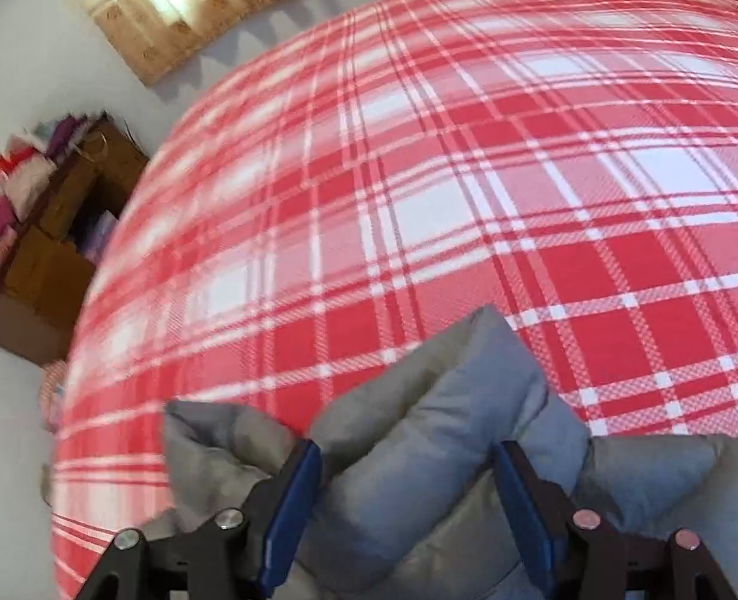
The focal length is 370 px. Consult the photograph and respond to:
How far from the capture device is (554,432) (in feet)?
0.336

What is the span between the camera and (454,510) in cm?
9.9

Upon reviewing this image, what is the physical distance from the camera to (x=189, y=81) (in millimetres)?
1416

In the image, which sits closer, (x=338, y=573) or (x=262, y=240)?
(x=338, y=573)

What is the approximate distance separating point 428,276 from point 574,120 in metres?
0.156

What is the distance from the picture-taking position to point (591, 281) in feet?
0.480

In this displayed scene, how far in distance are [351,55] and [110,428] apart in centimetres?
52.1

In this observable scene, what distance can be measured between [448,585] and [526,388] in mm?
70

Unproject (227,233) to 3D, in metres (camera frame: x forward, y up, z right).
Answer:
(0.302, 0.061, -0.124)

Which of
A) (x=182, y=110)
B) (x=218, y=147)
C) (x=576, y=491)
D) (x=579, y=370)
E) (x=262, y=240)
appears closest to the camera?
(x=576, y=491)

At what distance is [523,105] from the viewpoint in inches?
8.95

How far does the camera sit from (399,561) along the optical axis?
0.096 metres

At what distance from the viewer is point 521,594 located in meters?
0.082

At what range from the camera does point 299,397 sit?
0.185 meters

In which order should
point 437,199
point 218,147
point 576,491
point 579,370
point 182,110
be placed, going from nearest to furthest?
point 576,491, point 579,370, point 437,199, point 218,147, point 182,110

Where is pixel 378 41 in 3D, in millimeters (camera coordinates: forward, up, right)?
(423, 366, 3)

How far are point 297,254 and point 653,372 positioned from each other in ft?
0.701

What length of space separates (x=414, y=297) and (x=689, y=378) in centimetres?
13.7

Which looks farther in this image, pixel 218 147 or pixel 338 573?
pixel 218 147

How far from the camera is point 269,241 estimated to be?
0.265 m

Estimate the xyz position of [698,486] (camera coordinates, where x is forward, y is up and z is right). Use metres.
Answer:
(0.073, -0.059, 0.111)

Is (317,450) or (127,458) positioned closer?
(317,450)

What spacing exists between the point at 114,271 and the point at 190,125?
0.385 m
